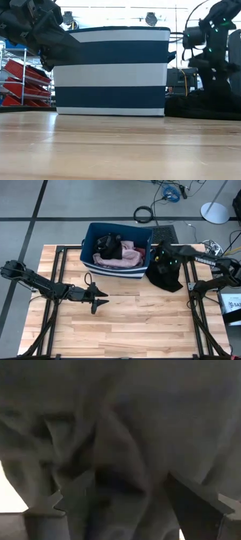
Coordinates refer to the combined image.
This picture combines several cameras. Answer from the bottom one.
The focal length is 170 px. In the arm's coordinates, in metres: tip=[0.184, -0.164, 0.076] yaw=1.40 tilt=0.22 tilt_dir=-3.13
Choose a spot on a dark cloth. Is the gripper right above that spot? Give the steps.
Dark cloth: at (121, 420)
Going straight down, the gripper lands at: (132, 470)
Offset right in the image ~ -0.008 m
Offset up in the image ~ 0.036 m
Image right, in the arm's axes = (cos(yaw), sin(yaw)) = (cos(1.40), sin(1.40)) = (0.170, 0.985)
Image up, in the arm's axes = (-sin(yaw), cos(yaw)) = (-0.985, 0.170)
Move = offset right * image right + offset up * image up = -0.008 * (0.170, 0.985) + 0.036 * (-0.985, 0.170) = (-0.037, -0.002) m
Goal = tip + move = (0.184, -0.164) + (-0.037, -0.002) = (0.147, -0.166) m
Length of the move = sqrt((-0.037)**2 + (-0.002)**2) = 0.037 m
Lined up (within 0.02 m)? 0.037 >= 0.02, so no
